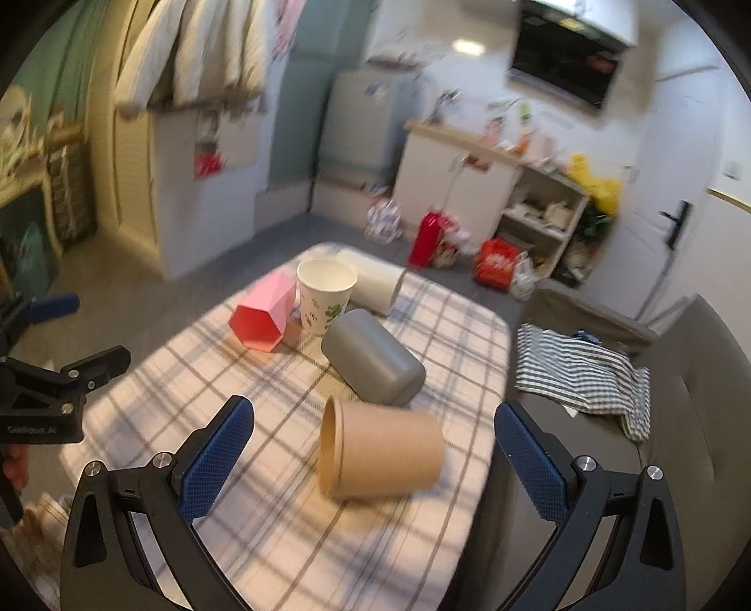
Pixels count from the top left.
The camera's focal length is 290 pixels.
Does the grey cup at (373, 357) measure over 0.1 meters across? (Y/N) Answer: N
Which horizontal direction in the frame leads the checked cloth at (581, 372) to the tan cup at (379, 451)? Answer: left
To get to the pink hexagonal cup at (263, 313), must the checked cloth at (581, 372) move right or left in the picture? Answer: left
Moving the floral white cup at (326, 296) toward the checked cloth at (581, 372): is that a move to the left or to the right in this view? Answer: right
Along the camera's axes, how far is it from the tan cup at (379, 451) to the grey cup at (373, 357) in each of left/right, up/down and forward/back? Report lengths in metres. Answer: left 0.005 meters, up 0.054 meters and forward 0.090 meters
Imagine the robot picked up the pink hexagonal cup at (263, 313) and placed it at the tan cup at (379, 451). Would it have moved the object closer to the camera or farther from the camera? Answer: closer
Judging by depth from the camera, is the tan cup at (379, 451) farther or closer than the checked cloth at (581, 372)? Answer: closer
